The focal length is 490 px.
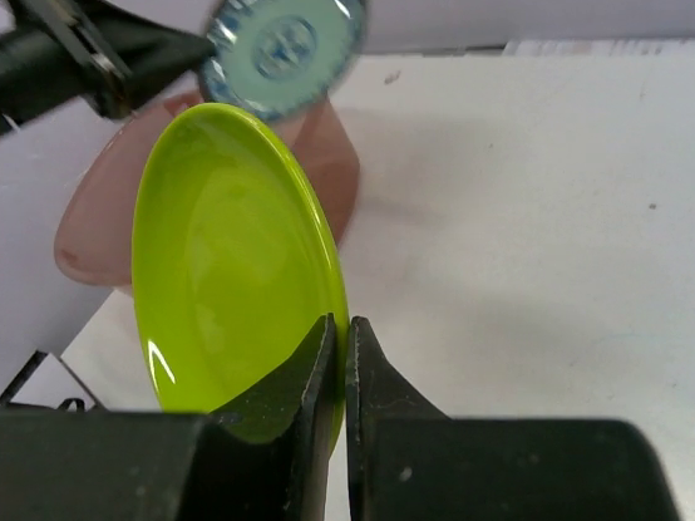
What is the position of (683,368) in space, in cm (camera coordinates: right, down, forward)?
(26.7, 8.6, 37.6)

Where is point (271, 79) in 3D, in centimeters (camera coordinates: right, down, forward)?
(-5.9, -14.2, 39.0)

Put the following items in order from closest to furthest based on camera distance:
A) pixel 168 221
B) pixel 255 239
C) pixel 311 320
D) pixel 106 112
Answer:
pixel 311 320, pixel 255 239, pixel 168 221, pixel 106 112

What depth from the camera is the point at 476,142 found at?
62.9cm

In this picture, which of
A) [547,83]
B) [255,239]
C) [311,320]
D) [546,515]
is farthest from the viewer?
[547,83]

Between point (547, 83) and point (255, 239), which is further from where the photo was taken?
point (547, 83)

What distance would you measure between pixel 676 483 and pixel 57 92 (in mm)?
515

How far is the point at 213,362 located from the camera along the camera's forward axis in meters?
0.226

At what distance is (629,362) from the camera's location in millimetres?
397

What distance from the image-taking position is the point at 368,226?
636 mm

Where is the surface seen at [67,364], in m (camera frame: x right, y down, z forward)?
(-0.442, 0.164, 0.781)

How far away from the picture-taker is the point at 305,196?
0.145 metres

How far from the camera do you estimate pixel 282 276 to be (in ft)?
0.622

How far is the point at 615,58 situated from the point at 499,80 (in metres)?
0.144

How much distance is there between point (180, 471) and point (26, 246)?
88.2 cm

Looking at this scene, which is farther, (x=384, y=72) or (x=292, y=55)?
(x=384, y=72)

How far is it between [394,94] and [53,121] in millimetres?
517

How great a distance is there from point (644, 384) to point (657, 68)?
390mm

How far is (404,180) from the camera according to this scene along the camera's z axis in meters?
0.653

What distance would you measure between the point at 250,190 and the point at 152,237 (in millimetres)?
70

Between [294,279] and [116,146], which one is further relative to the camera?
[116,146]

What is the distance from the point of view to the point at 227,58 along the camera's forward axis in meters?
0.399

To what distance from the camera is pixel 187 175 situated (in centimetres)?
22.2
